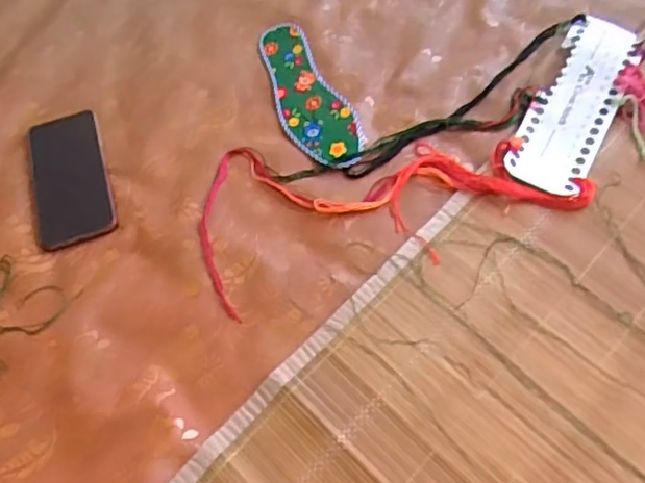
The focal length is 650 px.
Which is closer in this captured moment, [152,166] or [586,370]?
[586,370]

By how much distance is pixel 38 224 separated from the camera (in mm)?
648

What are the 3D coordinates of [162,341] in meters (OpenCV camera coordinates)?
(-0.144, 0.090, 0.579)

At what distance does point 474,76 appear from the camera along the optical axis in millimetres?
729

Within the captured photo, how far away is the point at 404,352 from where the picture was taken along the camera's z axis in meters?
0.570

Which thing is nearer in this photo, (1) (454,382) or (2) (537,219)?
(1) (454,382)

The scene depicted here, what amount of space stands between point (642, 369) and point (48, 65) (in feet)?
2.306

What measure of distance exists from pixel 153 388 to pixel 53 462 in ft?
0.318

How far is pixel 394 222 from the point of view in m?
0.637

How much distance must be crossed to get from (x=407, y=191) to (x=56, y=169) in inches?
14.45

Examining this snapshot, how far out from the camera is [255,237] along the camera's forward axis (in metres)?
0.628

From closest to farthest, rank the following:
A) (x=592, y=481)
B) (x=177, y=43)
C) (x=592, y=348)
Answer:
(x=592, y=481)
(x=592, y=348)
(x=177, y=43)

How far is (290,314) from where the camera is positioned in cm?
59.3

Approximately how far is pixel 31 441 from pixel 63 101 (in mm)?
377

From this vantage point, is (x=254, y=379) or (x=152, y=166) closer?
(x=254, y=379)

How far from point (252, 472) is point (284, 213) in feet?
0.805

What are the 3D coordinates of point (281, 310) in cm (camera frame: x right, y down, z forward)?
(-3.7, 6.4, 59.5)

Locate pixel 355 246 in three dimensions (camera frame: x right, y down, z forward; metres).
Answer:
(0.032, 0.005, 0.625)

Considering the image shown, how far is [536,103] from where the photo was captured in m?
0.694

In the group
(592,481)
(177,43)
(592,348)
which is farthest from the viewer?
(177,43)

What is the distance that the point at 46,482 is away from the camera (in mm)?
523

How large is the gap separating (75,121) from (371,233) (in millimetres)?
349

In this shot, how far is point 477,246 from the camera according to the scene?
62.2 centimetres
